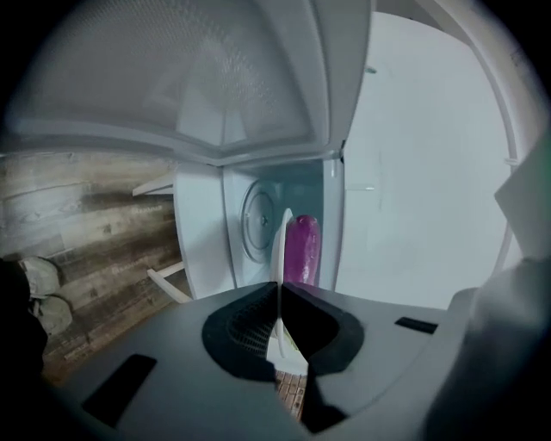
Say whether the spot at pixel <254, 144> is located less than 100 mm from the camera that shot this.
no
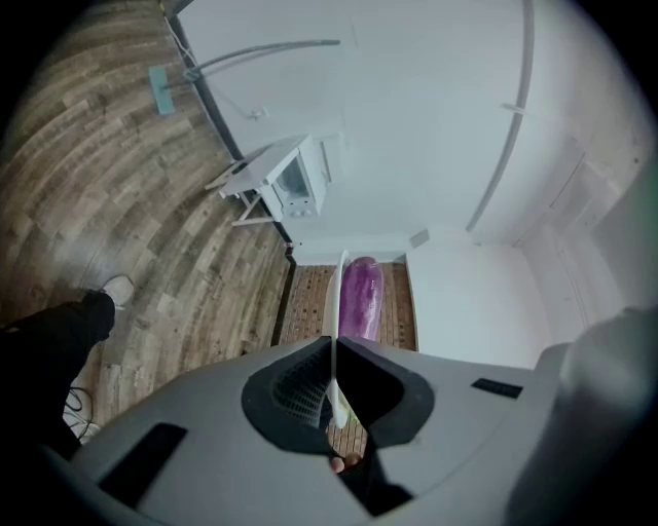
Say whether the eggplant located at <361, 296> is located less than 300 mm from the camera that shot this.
yes
